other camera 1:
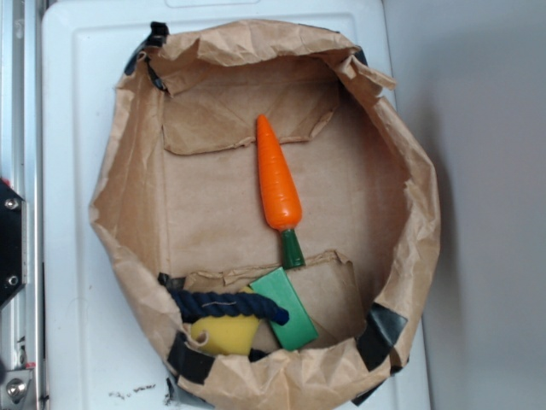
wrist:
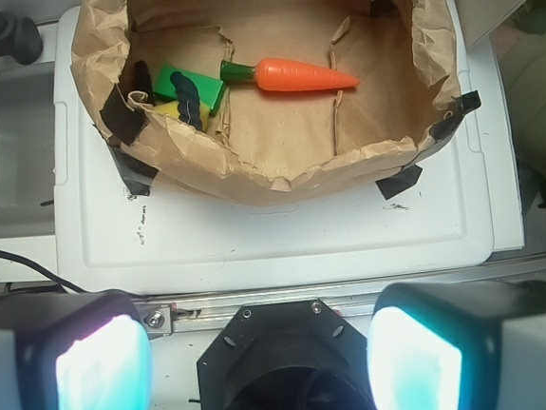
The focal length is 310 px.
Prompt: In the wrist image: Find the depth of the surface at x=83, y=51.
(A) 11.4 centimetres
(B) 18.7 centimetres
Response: B

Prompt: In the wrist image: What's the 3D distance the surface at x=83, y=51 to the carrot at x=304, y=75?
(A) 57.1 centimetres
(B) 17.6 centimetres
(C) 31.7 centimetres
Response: B

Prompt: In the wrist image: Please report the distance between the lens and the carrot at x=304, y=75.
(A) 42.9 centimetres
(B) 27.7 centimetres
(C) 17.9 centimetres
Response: B

